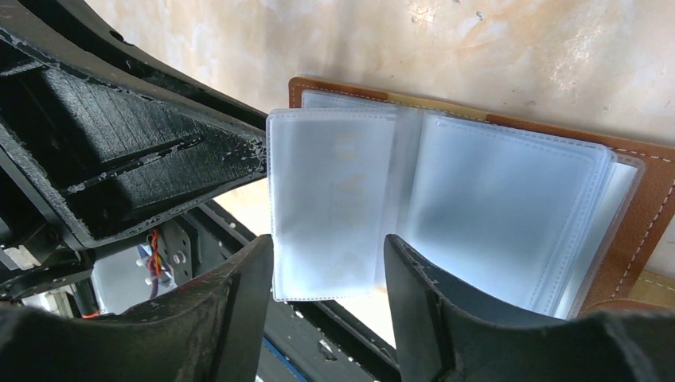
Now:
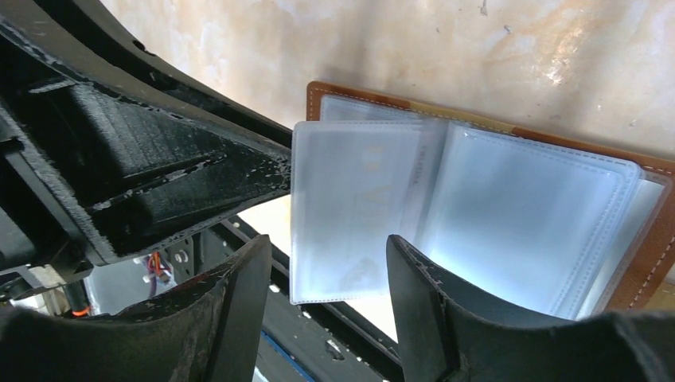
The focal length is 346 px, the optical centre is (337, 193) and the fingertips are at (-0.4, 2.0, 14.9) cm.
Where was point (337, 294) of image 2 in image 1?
[323, 291]
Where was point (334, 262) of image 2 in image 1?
[317, 257]
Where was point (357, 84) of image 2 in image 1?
[337, 78]
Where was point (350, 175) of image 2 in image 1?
[324, 167]
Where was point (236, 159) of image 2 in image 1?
[211, 142]
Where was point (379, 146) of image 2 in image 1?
[351, 134]
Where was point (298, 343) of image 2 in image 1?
[292, 343]
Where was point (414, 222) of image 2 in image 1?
[393, 214]
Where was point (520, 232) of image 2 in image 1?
[497, 223]
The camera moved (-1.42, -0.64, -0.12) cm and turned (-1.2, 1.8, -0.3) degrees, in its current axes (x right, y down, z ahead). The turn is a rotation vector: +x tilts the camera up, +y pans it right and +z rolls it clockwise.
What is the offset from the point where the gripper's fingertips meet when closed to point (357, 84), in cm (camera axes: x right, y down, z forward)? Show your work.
Same point in image 1: (337, 78)
Lens distortion: small
Corrected for the turn = (337, 78) rotated by (1.2, -1.8, 0.3) degrees = (327, 70)
Parallax in x = 327 - 357 = -30 px
Pixels from centre = 327 - 337 = -10 px
Depth = (focal length * move right - pixels from centre * move ahead) / parallax = (346 * (-1.42) - (-10) * (-0.12)) / (-30) = (-491.32 - 1.2) / (-30) = -492.52 / (-30) = 16.4 cm
Right of the camera = (x - centre x) * depth / focal length = (357 - 337) * 16.4 / 346 = 0.9 cm
Down from the camera = (y - centre y) * depth / focal length = (84 - 193) * 16.4 / 346 = -5.2 cm
From the fingertips = (right, down, depth) - fingertips = (0.9, -5.2, 16.4) - (-0.4, 2.0, 14.9) = (1.3, -7.2, 1.5) cm
Would the fingertips close on that exact spot? no
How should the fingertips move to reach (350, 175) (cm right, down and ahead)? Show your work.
Same point in image 1: (324, 167)
Lens distortion: small
Corrected for the turn = (324, 167) rotated by (1.2, -1.8, 0.3) degrees = (313, 160)
Parallax in x = 313 - 350 = -37 px
Pixels from centre = 313 - 337 = -24 px
Depth = (focal length * move right - pixels from centre * move ahead) / parallax = (346 * (-1.42) - (-24) * (-0.12)) / (-37) = (-491.32 - 2.88) / (-37) = -494.2 / (-37) = 13.4 cm
Right of the camera = (x - centre x) * depth / focal length = (350 - 337) * 13.4 / 346 = 0.5 cm
Down from the camera = (y - centre y) * depth / focal length = (175 - 193) * 13.4 / 346 = -0.7 cm
From the fingertips = (right, down, depth) - fingertips = (0.5, -0.7, 13.4) - (-0.4, 2.0, 14.9) = (0.9, -2.7, -1.5) cm
Would the fingertips close on that exact spot? no
